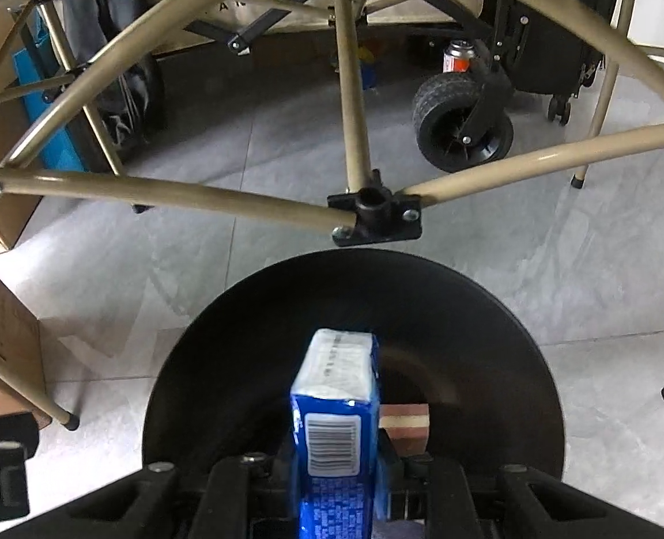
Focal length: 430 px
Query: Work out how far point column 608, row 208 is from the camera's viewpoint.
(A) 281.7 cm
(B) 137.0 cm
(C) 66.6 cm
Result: C
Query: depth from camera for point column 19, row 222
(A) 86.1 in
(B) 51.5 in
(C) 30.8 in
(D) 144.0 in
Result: C
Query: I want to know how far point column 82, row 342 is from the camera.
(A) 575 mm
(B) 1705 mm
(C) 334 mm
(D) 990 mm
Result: A
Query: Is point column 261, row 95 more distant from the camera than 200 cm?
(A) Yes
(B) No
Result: B
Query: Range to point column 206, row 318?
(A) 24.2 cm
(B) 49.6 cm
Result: A
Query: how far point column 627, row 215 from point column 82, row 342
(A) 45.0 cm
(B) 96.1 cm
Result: B
